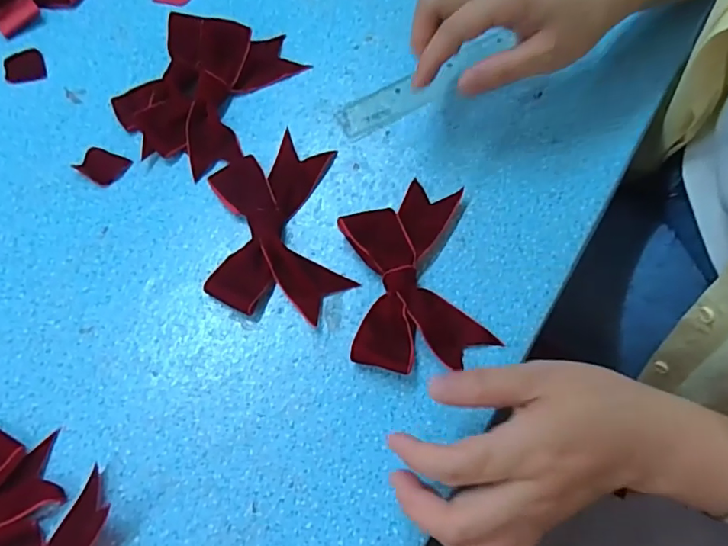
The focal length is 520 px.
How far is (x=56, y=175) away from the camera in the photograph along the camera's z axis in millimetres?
407

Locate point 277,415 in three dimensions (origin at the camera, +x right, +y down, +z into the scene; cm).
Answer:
(-5.4, 8.9, 32.9)

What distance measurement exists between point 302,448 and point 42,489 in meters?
0.16

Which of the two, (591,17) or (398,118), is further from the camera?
(398,118)

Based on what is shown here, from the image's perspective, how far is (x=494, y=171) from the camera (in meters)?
0.39

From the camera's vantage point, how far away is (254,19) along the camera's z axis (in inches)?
18.11

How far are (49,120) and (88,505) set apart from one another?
30.2 cm

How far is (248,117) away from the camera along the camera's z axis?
419 mm

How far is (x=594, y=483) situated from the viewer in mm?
259

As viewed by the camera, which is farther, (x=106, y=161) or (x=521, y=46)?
(x=106, y=161)

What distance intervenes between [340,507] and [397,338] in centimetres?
10.5

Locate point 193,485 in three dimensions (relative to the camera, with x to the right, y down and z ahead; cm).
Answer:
(-10.2, 12.8, 31.5)

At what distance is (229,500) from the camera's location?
0.31m

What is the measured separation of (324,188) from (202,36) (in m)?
0.17

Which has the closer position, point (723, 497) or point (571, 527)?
point (723, 497)

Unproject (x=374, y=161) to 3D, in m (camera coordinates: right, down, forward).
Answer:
(0.008, -0.085, 0.399)

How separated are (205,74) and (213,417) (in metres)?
0.27

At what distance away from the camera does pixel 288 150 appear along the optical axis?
0.40 m

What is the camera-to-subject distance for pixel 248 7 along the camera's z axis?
0.47m

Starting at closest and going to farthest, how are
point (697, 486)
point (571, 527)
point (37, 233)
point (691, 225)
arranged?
point (697, 486), point (37, 233), point (691, 225), point (571, 527)

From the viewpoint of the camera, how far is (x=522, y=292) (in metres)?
0.35

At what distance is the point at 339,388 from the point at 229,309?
9.3cm

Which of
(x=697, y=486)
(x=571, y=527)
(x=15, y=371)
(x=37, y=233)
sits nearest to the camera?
(x=697, y=486)
